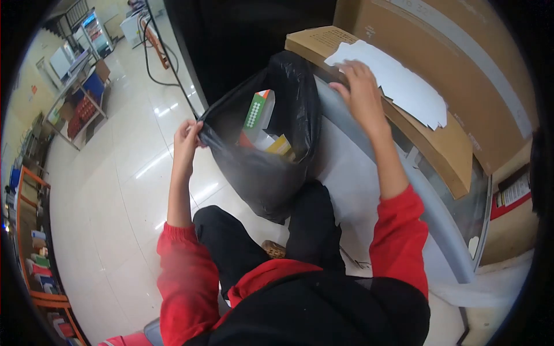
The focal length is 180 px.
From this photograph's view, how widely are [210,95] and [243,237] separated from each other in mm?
552

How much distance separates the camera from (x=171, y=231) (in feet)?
0.934

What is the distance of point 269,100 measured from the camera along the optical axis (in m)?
0.551

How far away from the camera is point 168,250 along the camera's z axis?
26.9cm

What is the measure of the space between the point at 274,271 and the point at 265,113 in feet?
1.606

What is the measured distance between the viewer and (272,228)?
106.8cm

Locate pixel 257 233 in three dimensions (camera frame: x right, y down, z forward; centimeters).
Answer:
(-9.4, 36.6, 100.6)

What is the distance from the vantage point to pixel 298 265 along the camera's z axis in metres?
0.424

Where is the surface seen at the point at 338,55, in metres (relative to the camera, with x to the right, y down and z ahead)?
(0.166, -0.294, 0.358)

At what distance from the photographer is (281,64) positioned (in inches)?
17.10

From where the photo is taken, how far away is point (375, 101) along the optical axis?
0.246m

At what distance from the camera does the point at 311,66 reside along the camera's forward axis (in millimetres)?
405

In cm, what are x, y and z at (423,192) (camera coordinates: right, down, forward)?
(32.0, 4.5, 27.8)

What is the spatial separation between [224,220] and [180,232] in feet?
1.090

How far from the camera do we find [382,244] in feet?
0.893
